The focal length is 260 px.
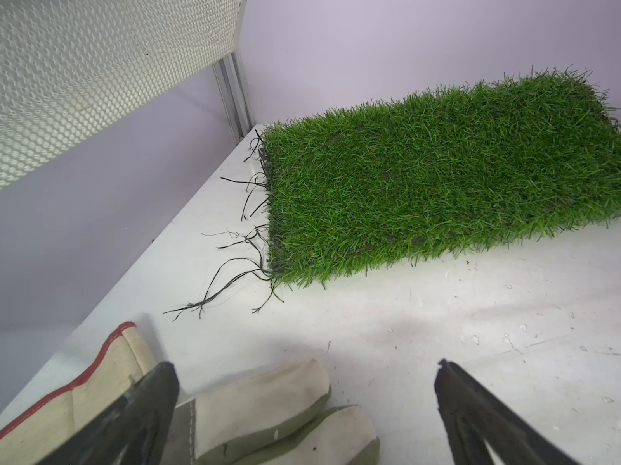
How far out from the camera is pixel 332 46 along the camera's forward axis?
1.274 ft

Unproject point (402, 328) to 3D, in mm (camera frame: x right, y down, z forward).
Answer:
(65, 63, 183)

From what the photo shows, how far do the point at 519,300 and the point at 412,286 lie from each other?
72 mm

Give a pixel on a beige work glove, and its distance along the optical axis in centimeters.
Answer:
[266, 396], 14.1 centimeters

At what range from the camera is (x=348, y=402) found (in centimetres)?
15.6

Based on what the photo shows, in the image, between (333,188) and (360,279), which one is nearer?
(360,279)

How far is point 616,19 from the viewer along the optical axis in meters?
0.277

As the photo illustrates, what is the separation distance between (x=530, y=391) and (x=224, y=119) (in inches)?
18.54

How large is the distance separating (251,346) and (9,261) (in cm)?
19.4

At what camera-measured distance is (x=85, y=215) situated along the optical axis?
0.249 metres

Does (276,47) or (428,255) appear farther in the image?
(276,47)

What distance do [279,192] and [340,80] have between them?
251mm

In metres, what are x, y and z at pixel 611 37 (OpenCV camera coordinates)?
(0.340, -0.206, 0.287)

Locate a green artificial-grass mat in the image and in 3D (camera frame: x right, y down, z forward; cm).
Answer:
(448, 181), at (12.2, -4.2, 22.9)

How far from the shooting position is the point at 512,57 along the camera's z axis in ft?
1.070

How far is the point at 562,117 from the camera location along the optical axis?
23.6 cm

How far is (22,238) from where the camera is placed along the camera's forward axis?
206 millimetres

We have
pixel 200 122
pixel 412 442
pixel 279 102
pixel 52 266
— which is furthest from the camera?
pixel 279 102

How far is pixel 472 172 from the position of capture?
22.8 centimetres
